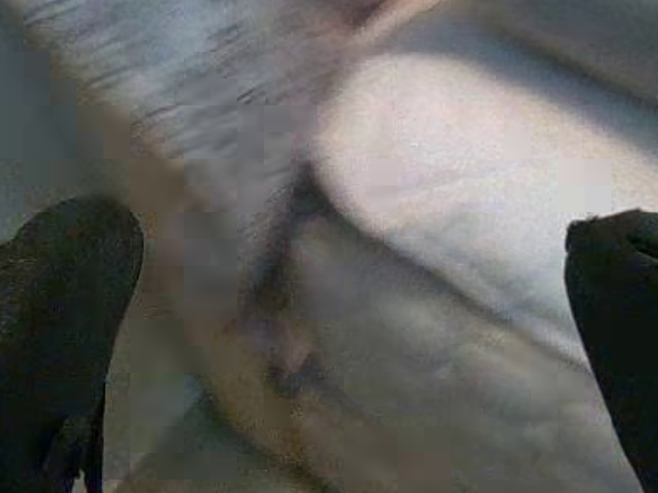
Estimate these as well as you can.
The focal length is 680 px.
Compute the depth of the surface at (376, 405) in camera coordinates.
48.1 cm
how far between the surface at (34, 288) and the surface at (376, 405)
42.8 cm
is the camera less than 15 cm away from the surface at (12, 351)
Yes
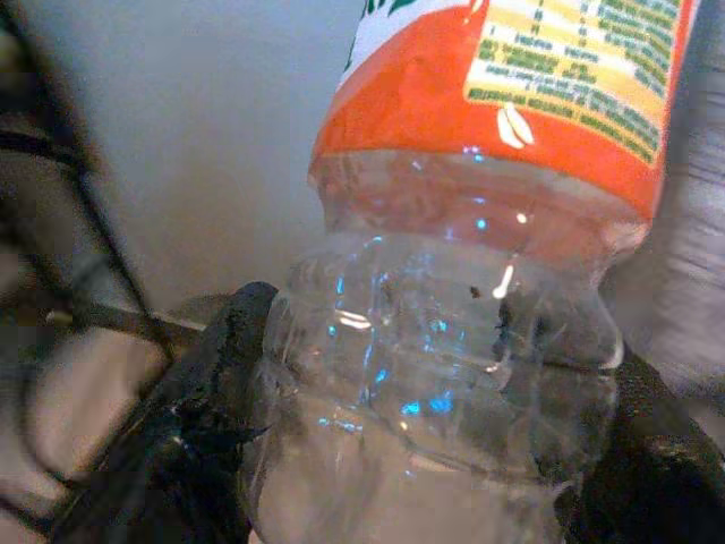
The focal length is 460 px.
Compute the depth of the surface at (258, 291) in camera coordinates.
7.9 cm
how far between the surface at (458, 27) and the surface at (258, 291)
5.1 cm
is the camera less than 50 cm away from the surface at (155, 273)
No
